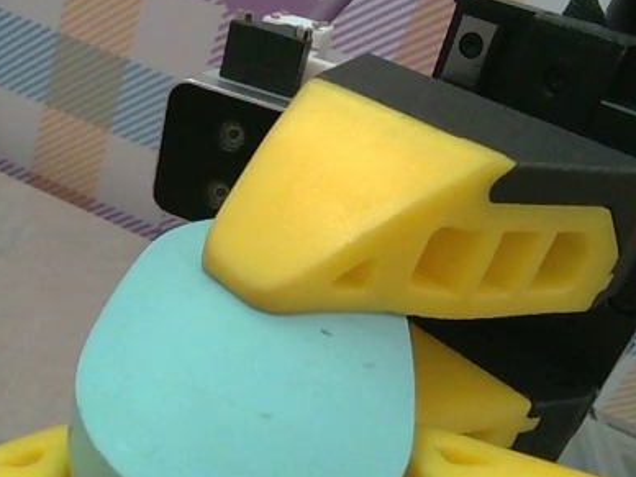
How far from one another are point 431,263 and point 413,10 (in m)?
0.571

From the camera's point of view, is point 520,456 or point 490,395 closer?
point 520,456

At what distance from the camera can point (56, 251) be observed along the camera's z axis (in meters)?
0.606

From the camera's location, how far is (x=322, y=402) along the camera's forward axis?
73mm

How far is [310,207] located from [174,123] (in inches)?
4.05

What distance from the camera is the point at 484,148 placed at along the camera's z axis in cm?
9.0

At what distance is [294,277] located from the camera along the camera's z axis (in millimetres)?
83

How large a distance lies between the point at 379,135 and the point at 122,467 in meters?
0.056

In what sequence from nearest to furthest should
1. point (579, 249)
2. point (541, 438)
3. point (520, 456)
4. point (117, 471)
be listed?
point (117, 471)
point (520, 456)
point (579, 249)
point (541, 438)

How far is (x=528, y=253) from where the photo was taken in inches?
3.89

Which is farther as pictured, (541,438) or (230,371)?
(541,438)

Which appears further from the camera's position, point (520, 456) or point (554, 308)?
point (554, 308)

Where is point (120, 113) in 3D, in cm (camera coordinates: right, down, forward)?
(-22.3, -14.1, 70.4)

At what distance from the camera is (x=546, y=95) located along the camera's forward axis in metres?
0.142

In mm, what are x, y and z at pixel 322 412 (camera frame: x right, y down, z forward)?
(0, 19, 72)

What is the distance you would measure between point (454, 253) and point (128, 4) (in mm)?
654

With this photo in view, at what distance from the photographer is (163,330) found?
77 mm

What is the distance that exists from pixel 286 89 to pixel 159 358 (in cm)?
11.8

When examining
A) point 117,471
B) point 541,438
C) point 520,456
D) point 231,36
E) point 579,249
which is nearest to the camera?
point 117,471

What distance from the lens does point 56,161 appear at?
73.9cm

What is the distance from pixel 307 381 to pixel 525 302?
0.045 metres

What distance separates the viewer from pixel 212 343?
76mm

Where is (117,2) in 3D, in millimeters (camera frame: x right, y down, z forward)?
(-214, -252, 657)
